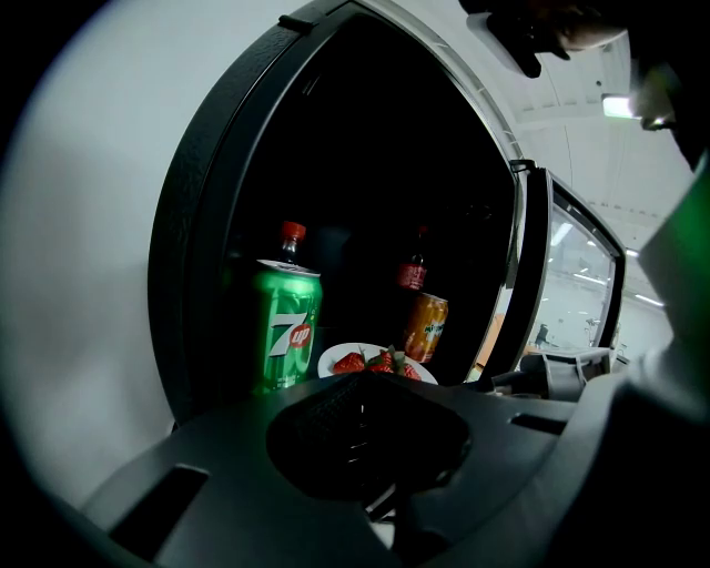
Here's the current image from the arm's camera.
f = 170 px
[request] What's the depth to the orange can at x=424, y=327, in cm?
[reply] About 24.5 centimeters
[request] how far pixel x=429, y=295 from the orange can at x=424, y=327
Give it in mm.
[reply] About 51 millimeters
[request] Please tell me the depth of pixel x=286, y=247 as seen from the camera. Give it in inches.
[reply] About 6.7 inches
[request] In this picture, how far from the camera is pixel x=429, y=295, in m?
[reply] About 0.249 meters
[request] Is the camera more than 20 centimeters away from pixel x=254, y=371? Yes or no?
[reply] No
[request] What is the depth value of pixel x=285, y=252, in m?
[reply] About 0.171 meters
